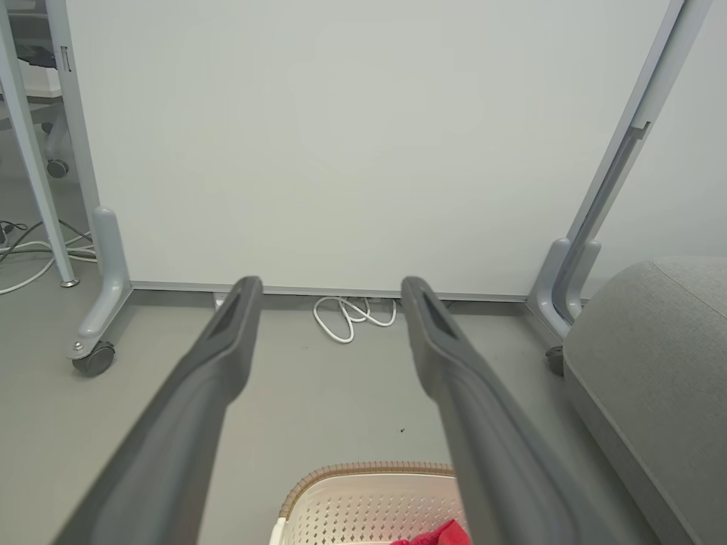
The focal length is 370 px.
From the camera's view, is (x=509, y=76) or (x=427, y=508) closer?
(x=427, y=508)

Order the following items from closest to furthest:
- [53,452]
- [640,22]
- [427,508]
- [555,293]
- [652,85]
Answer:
[427,508], [53,452], [640,22], [652,85], [555,293]

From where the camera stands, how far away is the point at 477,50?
59.8 centimetres

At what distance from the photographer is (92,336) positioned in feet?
2.04

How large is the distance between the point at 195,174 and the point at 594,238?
2.791 feet

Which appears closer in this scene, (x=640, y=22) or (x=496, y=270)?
(x=640, y=22)

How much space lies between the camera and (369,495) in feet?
1.43

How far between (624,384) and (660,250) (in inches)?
20.26

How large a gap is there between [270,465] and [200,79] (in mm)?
610

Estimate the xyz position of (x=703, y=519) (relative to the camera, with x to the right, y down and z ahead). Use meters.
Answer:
(0.388, 0.282, 0.423)

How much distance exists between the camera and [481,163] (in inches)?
27.92

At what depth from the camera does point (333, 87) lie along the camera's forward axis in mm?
598

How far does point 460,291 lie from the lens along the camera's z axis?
2.894ft

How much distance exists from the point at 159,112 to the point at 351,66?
323mm

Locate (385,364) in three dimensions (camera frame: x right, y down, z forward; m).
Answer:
(0.044, 0.187, 0.767)

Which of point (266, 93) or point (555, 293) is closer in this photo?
point (266, 93)

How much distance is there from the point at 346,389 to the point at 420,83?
0.56m

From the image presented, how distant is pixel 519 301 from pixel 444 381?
0.93 m

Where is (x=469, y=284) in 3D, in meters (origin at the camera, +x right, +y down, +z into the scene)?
(0.246, 0.026, 0.872)

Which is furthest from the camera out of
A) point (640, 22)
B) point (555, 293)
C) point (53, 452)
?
point (555, 293)

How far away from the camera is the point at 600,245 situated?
0.86 meters

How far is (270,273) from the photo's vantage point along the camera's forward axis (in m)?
0.78

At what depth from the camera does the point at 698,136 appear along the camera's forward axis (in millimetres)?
734
